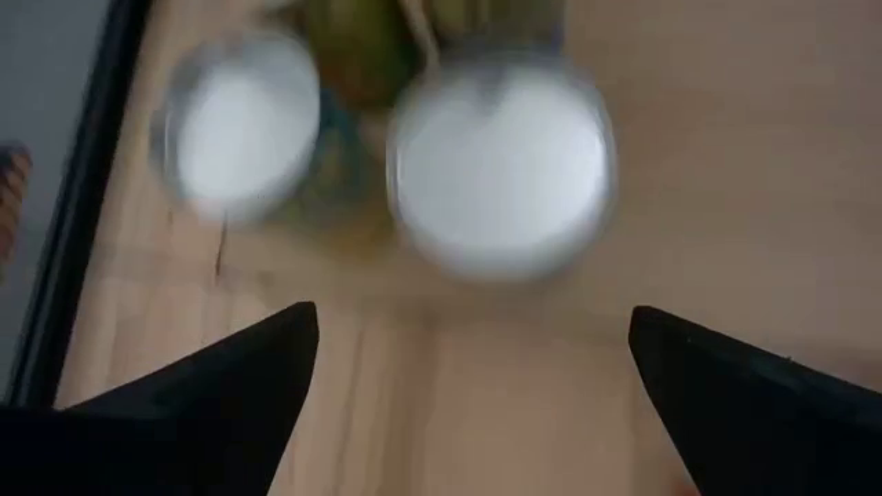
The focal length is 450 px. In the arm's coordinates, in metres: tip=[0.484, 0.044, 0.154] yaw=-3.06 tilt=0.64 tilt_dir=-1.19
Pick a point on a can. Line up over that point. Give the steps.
Can: pixel (500, 146)
Spot straight below the gripper: (522, 352)
Gap right in the image ≈ 0.004 m
Gap up in the image ≈ 0.055 m
Image right, in the arm's axes = (cos(yaw), sin(yaw)) = (cos(-3.06), sin(-3.06)) = (-0.997, -0.082)
Image up, in the arm's axes = (-sin(yaw), cos(yaw)) = (0.082, -0.997)
Move = gap right × image right + gap up × image up = 0.004 × (-0.997, -0.082) + 0.055 × (0.082, -0.997) = (0.001, -0.055) m
New position = tip + move = (0.484, 0.044) + (0.001, -0.055) = (0.485, -0.011) m
Length of the move = √(0.001² + (-0.055)²) = 0.055 m
Lined up to begin with (within 0.02 m)? 0.055 ≥ 0.02, so no
